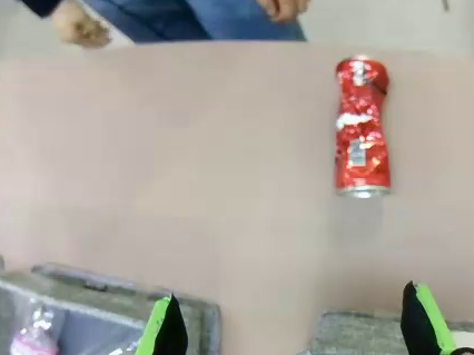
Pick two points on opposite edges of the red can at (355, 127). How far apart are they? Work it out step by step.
Physical size ~ 4.3 cm
Edge pixels: (336, 127), (383, 127)
Size in pixels = 383 - 336 = 47 px
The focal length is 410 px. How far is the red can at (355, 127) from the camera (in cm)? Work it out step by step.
Depth = focal length * physical size / size in pixels = 410 * 4.3 / 47 = 37.5 cm
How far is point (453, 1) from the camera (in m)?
1.201
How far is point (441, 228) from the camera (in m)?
0.369
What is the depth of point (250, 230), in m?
0.414
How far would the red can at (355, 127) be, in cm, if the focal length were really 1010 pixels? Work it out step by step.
Depth = focal length * physical size / size in pixels = 1010 * 4.3 / 47 = 92.4 cm
